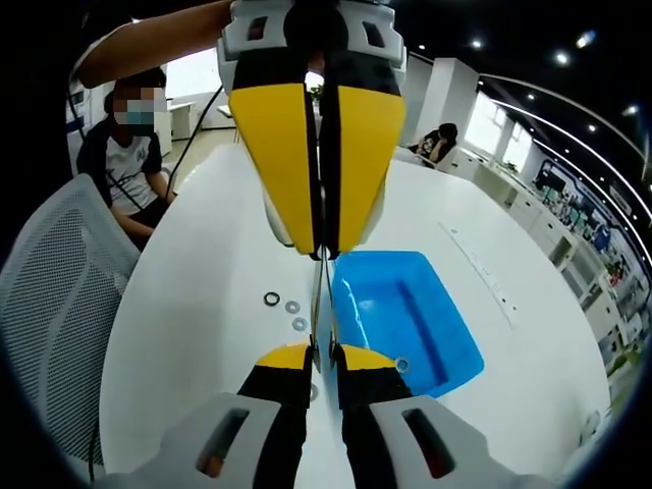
In camera coordinates, the container at x=408, y=305 has a depth of 25 centimeters.
In camera coordinates, the spot at x=469, y=234 has a depth of 45 centimeters.
In camera coordinates, the spot at x=391, y=174 has a depth of 64 centimeters.
In camera coordinates, the spot at x=177, y=202 has a depth of 33 centimeters.
In camera coordinates, the spot at x=408, y=305 has a depth of 25 centimeters.
In camera coordinates, the spot at x=501, y=231 has a depth of 53 centimeters.
Comparing the spot at x=221, y=264 with the spot at x=474, y=118, the object at greater depth is the spot at x=474, y=118.
The real-world distance between the spot at x=469, y=234 and the spot at x=177, y=202 is approximately 65 centimeters.
